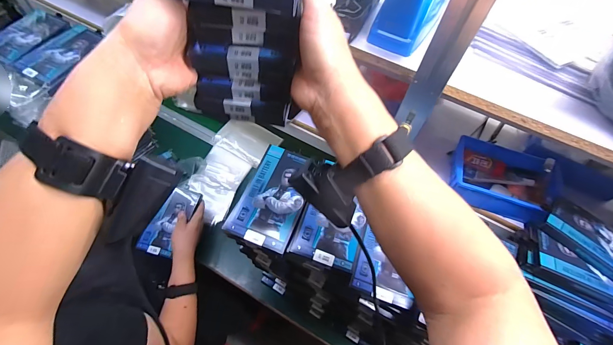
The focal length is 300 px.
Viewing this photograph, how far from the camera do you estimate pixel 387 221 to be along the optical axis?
10.04 inches

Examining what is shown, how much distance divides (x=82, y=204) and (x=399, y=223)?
9.81 inches

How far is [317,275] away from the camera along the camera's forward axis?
52.3 centimetres

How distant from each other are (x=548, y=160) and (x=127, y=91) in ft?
2.378

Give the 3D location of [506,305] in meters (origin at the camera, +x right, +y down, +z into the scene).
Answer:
(0.146, 0.097, 0.218)

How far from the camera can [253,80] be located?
0.303 meters

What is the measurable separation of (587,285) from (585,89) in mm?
316

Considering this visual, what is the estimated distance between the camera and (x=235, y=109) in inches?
12.58

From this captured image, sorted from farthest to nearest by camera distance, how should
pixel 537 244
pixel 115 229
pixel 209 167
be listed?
pixel 209 167
pixel 537 244
pixel 115 229

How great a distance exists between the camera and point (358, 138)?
248 mm

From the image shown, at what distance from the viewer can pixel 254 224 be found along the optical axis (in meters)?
0.446

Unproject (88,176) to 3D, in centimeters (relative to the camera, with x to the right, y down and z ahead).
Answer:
(-16.3, 0.3, 22.4)

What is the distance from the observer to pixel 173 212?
2.352 ft

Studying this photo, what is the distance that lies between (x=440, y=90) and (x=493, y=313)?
25.7 centimetres

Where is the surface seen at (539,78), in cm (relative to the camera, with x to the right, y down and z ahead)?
(33.5, -13.4, 42.9)

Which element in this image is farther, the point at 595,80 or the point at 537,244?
the point at 537,244

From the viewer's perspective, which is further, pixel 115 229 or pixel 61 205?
pixel 115 229

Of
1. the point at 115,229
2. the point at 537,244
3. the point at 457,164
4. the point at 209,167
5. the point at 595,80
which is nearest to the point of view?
the point at 115,229

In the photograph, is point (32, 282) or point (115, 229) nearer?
point (32, 282)

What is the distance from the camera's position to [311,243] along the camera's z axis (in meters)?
0.436

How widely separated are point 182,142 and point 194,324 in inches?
21.20

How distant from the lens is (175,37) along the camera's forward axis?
25.0 cm

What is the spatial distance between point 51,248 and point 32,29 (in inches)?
28.14
